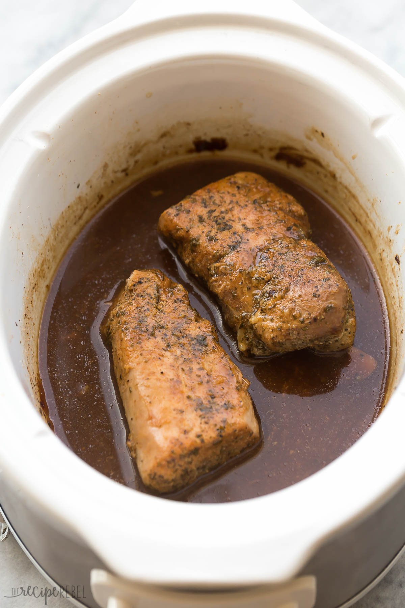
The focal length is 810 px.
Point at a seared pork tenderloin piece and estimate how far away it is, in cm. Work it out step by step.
Position in the image: (175, 385)
Edge pixels: (139, 270), (203, 474)
Size in pixels = sqrt((203 - 139)**2 + (474 - 270)**2) = 214 px
Actual size ~ 12.0 cm
Depth = focal length * actual size / size in pixels = 810 * 12.0 / 214 = 45.4 cm
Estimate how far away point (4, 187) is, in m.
0.468
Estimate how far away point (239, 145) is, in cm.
58.7
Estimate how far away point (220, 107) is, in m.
0.557
